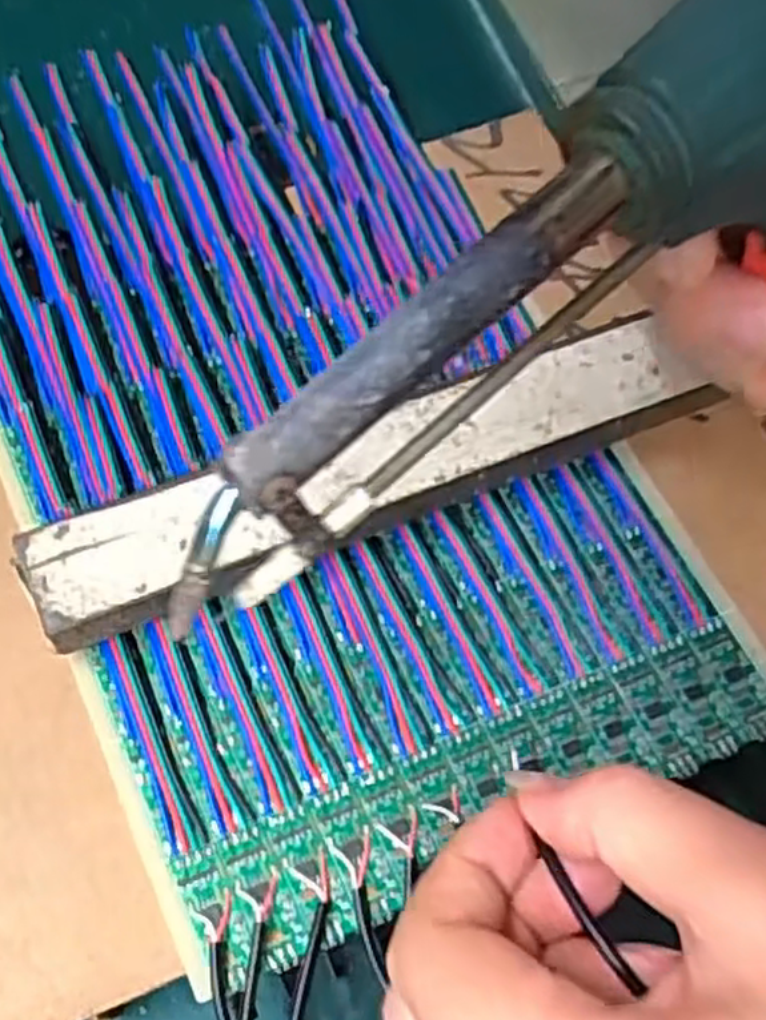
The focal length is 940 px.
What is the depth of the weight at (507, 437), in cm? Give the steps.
Edge pixels: (30, 599), (679, 365)
True span ≈ 18.0 cm
Apparent span = sqrt((679 - 30)^2 + (599 - 365)^2) = 690 px
Distance from the camera = focal length * true span / apparent span = 940 * 18.0 / 690 = 24.5 cm
